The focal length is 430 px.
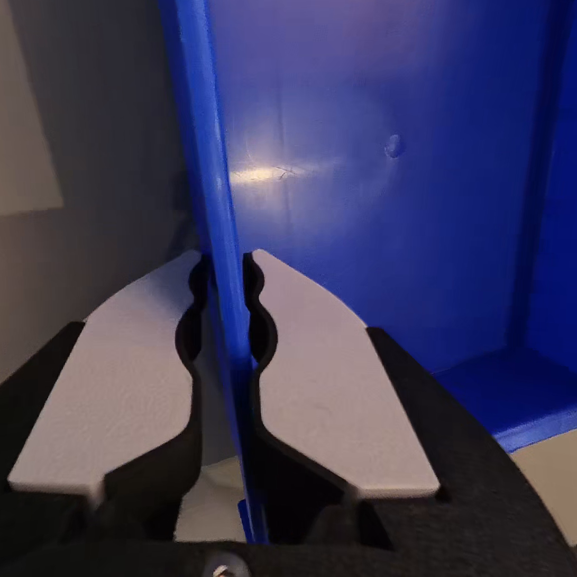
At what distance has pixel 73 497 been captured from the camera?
0.059m

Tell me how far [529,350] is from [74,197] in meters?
0.262

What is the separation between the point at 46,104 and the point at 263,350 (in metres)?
0.118

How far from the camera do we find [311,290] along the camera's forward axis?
0.110 m

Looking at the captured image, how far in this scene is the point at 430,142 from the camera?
0.674 feet

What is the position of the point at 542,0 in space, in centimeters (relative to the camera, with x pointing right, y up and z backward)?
(10.9, 12.7, -20.2)

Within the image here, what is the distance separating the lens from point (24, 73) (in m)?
0.133

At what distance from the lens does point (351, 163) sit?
194mm

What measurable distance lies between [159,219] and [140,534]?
13.3cm

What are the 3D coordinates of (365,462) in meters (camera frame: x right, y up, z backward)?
(0.011, -0.027, -0.070)

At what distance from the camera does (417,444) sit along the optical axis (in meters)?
0.074

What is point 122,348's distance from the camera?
85mm

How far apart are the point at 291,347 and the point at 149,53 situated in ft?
0.404

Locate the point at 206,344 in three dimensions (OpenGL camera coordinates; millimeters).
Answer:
(-39, -26, -195)

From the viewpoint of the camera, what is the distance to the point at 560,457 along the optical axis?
13.42 inches

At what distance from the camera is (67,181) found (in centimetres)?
15.0

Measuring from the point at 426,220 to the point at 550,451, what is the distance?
0.221 m
